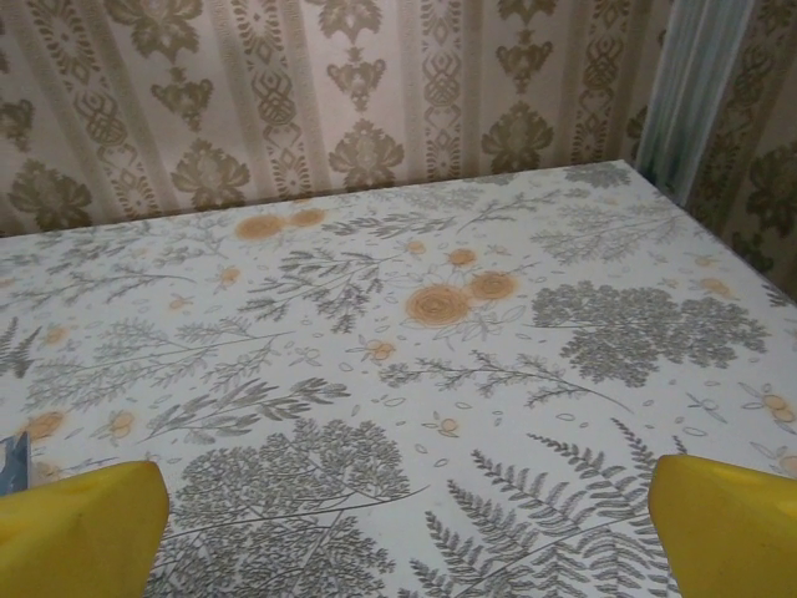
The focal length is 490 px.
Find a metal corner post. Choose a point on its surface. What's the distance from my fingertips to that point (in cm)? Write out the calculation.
Where the fingertips would meet: pixel (408, 484), depth: about 9.3 cm
Metal corner post: pixel (697, 87), depth: about 41.5 cm
Forward = object depth - fingertip depth = 41.5 - 9.3 = 32.2 cm
Right of the fingertips: about 25.4 cm
Down from the fingertips: about -21.7 cm
Total distance = sqrt(forward^2 + right^2 + down^2) = sqrt(32.2^2 + 25.4^2 + (-21.7)^2) = 46.4 cm
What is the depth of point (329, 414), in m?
0.257
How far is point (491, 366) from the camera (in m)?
0.275
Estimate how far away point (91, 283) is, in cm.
36.2
